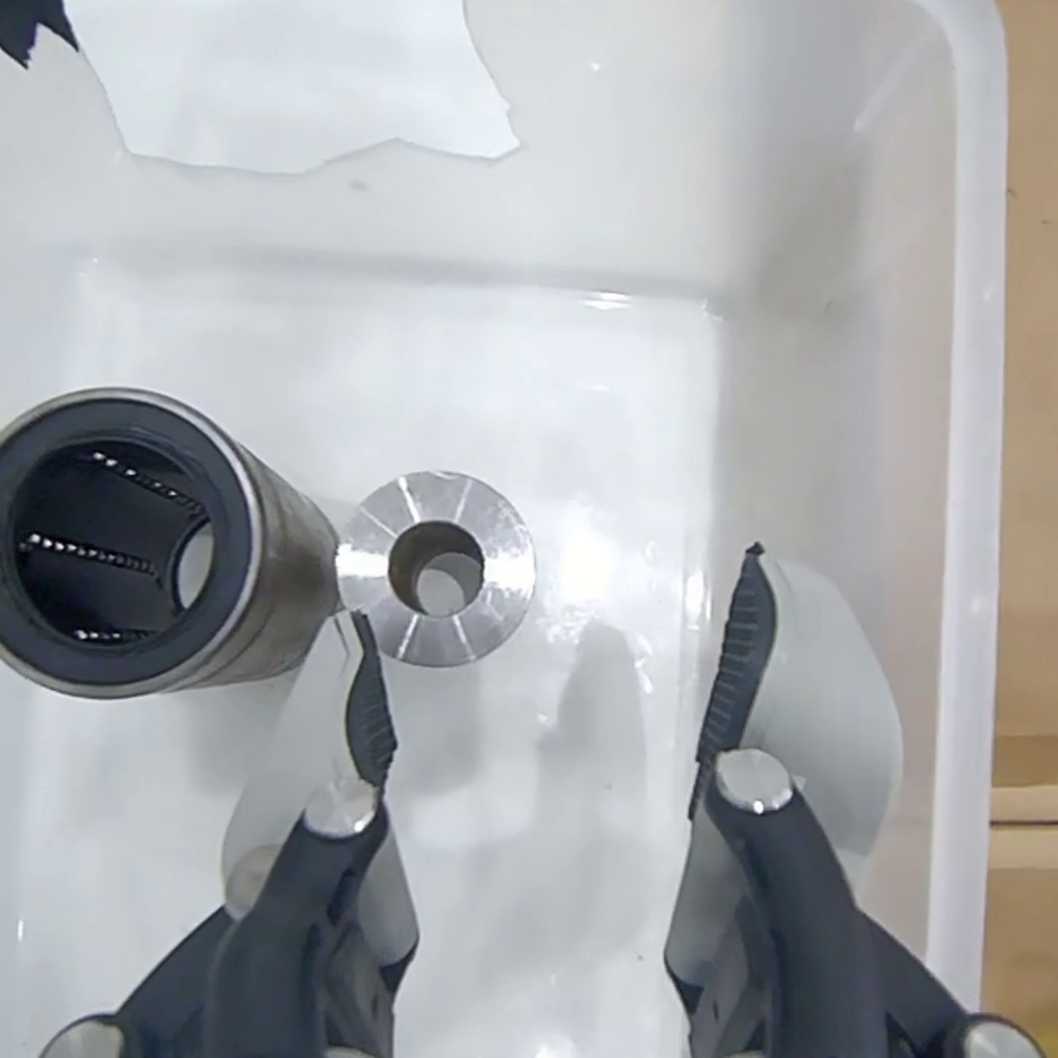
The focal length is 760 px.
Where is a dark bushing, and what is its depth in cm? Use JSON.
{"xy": [126, 551], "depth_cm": 16.1}
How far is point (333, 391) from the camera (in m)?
0.195
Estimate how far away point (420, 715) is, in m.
0.194
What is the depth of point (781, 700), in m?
0.099
